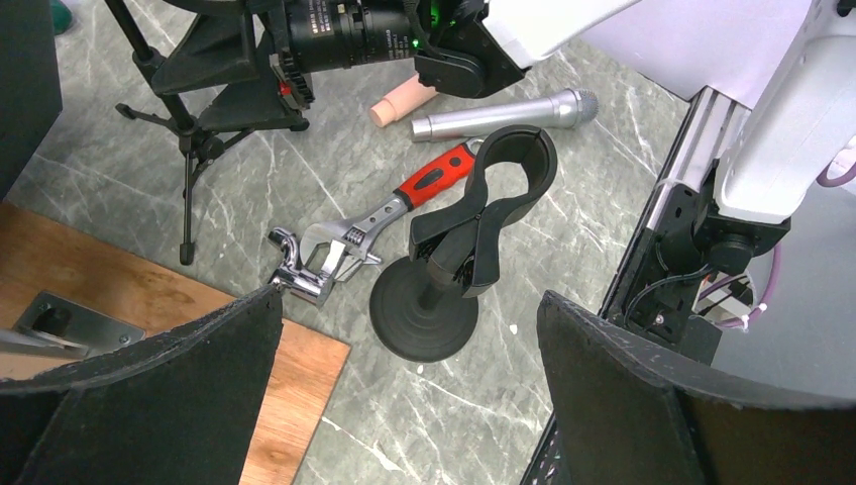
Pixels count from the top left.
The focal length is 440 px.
Q: Need depth of the red-handled wrench at (x=379, y=214) from the camera.
A: 46.4 cm.
Q: need to line the fingers up with the red-handled wrench at (x=379, y=214), which way, left or right?
A: Left.
